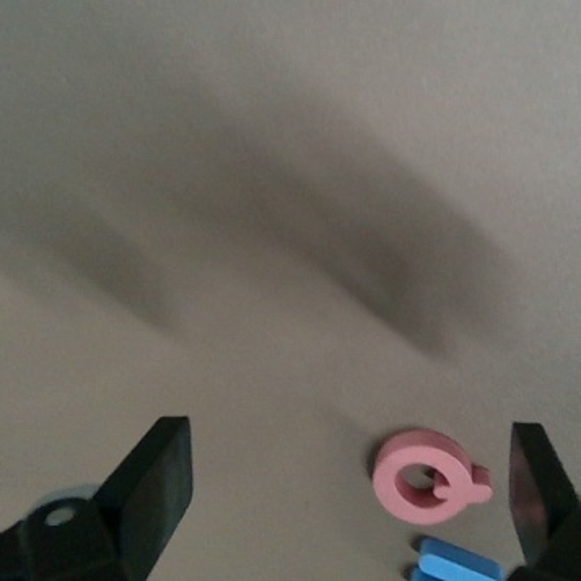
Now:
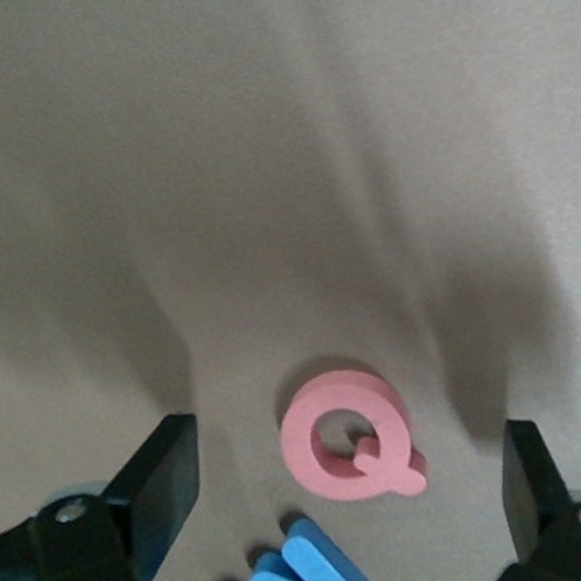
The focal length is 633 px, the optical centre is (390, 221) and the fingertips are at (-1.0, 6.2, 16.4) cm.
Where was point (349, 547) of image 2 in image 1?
[470, 544]
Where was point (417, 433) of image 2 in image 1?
[471, 453]
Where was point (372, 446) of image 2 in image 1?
[442, 479]
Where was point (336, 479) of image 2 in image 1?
[426, 509]
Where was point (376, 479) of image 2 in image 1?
[455, 499]
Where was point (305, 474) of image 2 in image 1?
[406, 514]
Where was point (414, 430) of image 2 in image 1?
[467, 453]
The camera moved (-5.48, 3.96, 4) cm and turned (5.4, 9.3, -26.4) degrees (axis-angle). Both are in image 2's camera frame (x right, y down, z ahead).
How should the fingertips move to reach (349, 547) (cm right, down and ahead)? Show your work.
Match in image 1: (470, 544)
Lens distortion: small
Corrected for the turn = (470, 544) rotated by (-5.4, -9.3, 26.4) degrees = (196, 604)
Disparity in x = 196 - 349 = -153 px
Pixels from centre = 196 - 390 = -194 px
Depth = (focal length * move right - pixels from centre * move ahead) / disparity = (633 * (-5.48) - (-194) * 4) / (-153) = (-3468.84 - (-776)) / (-153) = -2692.84 / (-153) = 17.6 cm
Right of the camera = (x - centre x) * depth / focal length = (349 - 390) * 17.6 / 633 = -1.1 cm
Down from the camera = (y - centre y) * depth / focal length = (547 - 221) * 17.6 / 633 = 9.1 cm
Offset = (right, down, depth) - fingertips = (-1.1, 9.1, 17.6) - (-1.0, 6.2, 16.4) = (-0.1, 2.9, 1.2) cm
Would closing now pinch that exact spot? no
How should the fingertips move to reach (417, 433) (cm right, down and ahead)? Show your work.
Match in image 1: (471, 453)
Lens distortion: small
Corrected for the turn = (471, 453) rotated by (-5.4, -9.3, 26.4) degrees = (242, 512)
Disparity in x = 242 - 417 = -175 px
Pixels from centre = 242 - 390 = -148 px
Depth = (focal length * move right - pixels from centre * move ahead) / disparity = (633 * (-5.48) - (-148) * 4) / (-175) = (-3468.84 - (-592)) / (-175) = -2876.84 / (-175) = 16.4 cm
Right of the camera = (x - centre x) * depth / focal length = (417 - 390) * 16.4 / 633 = 0.7 cm
Down from the camera = (y - centre y) * depth / focal length = (433 - 221) * 16.4 / 633 = 5.5 cm
Offset = (right, down, depth) - fingertips = (0.7, 5.5, 16.4) - (-1.0, 6.2, 16.4) = (1.7, -0.7, 0.0) cm
Would closing now pinch that exact spot? yes
